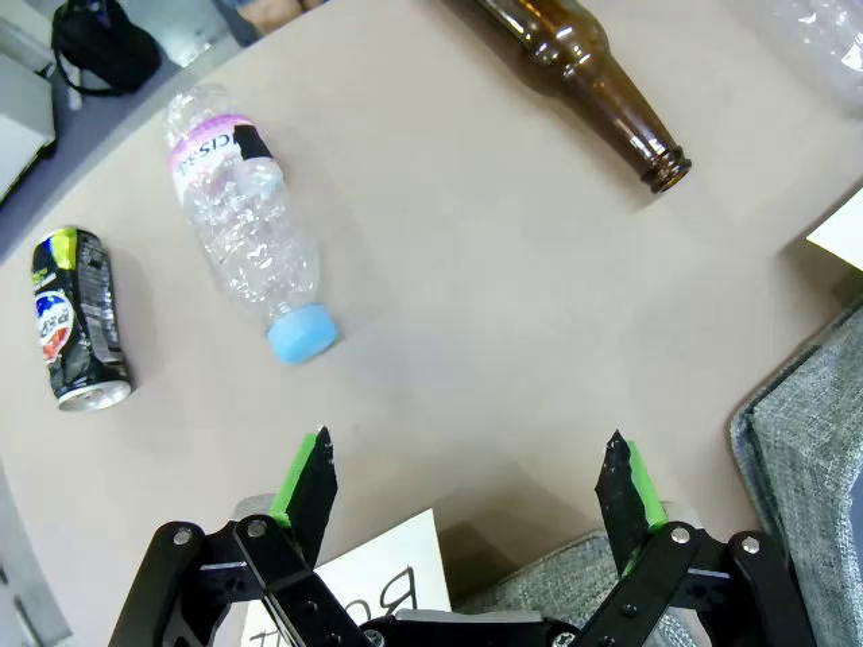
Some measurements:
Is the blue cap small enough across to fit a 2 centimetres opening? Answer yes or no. No.
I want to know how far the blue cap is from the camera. 22.2 centimetres.
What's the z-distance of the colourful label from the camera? 23.6 centimetres.
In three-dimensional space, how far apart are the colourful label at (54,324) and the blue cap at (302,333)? 17.1 centimetres.
